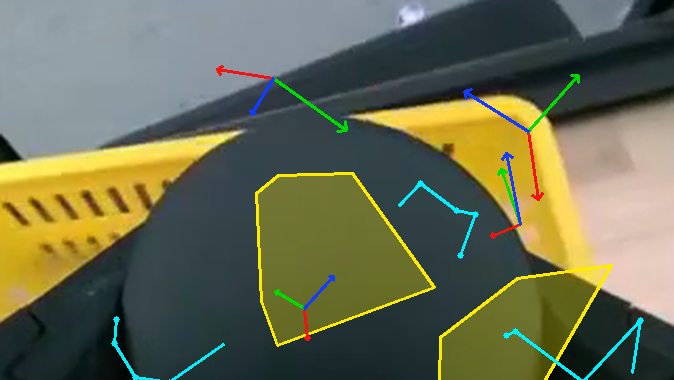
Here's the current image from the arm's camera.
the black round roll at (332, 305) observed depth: 76 mm
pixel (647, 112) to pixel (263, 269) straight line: 185 mm
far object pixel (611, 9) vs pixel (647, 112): Pixel (611, 9)
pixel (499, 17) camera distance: 607 mm
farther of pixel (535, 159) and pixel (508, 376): Pixel (535, 159)
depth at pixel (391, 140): 84 mm
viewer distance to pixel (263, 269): 77 mm
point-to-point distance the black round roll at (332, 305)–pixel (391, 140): 21 mm
